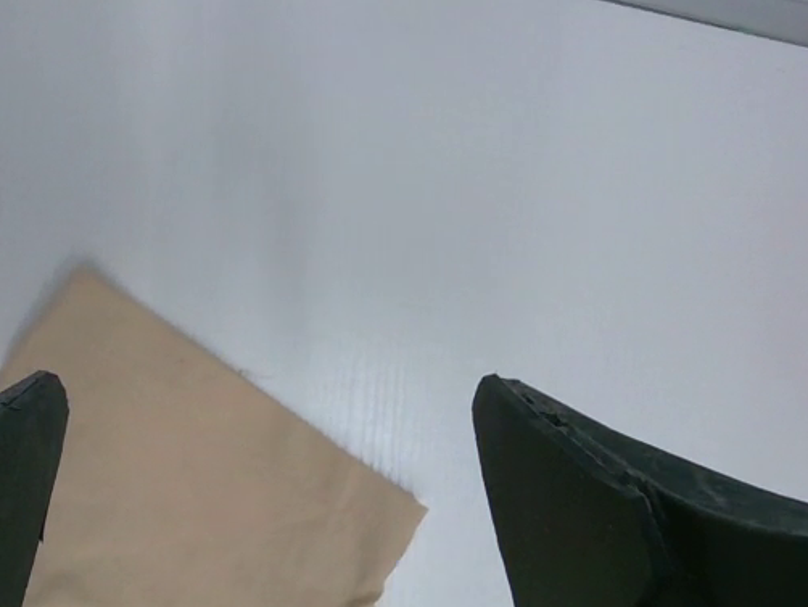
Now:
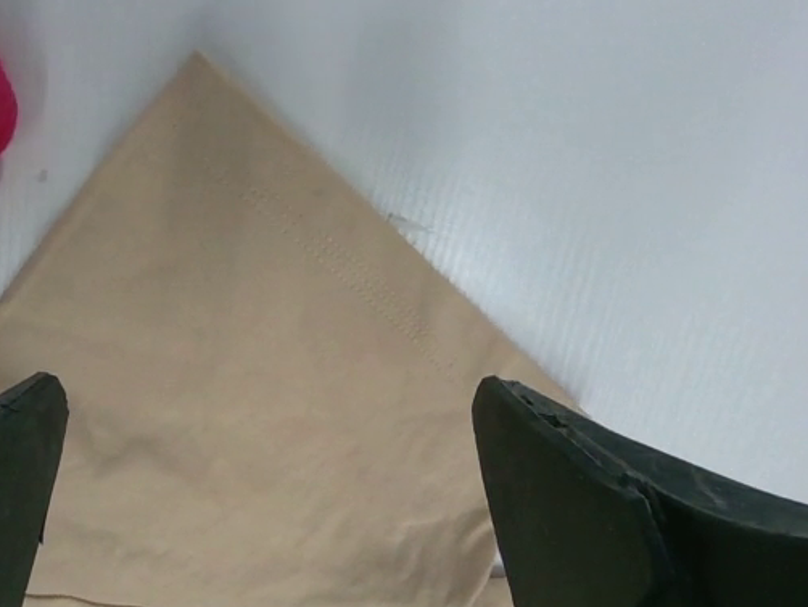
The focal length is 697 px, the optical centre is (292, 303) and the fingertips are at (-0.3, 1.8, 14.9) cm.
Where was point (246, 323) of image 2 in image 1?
[137, 468]
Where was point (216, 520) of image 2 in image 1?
out of view
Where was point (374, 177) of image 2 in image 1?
[225, 344]
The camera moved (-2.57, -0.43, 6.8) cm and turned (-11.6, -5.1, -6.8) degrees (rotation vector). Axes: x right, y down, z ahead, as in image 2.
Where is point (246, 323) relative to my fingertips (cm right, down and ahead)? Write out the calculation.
In image 1: (137, 468)
Lens distortion: small
Without the rotation = (137, 468) rotated by (11.6, 5.1, 6.8) degrees = (195, 308)
Shift in x = 195 - 246 = -51 px
Pixels from centre = 195 - 292 = -97 px
Depth = (focal length * move right - pixels from centre * move ahead) / shift = (697 * (-2.57) - (-97) * 6.8) / (-51) = (-1791.29 - (-659.6)) / (-51) = -1131.69 / (-51) = 22.2 cm
Right of the camera = (x - centre x) * depth / focal length = (246 - 292) * 22.2 / 697 = -1.5 cm
Down from the camera = (y - centre y) * depth / focal length = (323 - 303) * 22.2 / 697 = 0.6 cm
From the fingertips = (right, down, depth) - fingertips = (-1.5, 0.6, 22.2) - (-0.3, 1.8, 14.9) = (-1.2, -1.2, 7.3) cm
Between the fingers? no
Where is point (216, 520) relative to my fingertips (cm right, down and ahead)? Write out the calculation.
In image 1: out of view, so can't triangulate
Depth ~ 23.8 cm
Right of the camera = (x - centre x) * depth / focal length = (216 - 292) * 23.8 / 697 = -2.6 cm
Down from the camera = (y - centre y) * depth / focal length = (520 - 303) * 23.8 / 697 = 7.4 cm
From the fingertips = (right, down, depth) - fingertips = (-2.6, 7.4, 23.8) - (-0.3, 1.8, 14.9) = (-2.3, 5.6, 8.9) cm
Between the fingers? no
